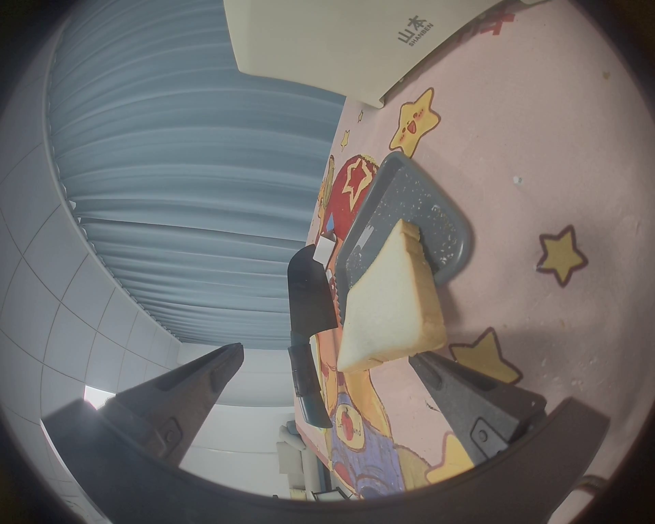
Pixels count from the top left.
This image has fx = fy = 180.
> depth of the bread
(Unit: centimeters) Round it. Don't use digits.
Nine centimetres.
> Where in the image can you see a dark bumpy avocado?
No dark bumpy avocado in view.
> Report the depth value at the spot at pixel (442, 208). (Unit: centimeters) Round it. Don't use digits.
Nine centimetres.
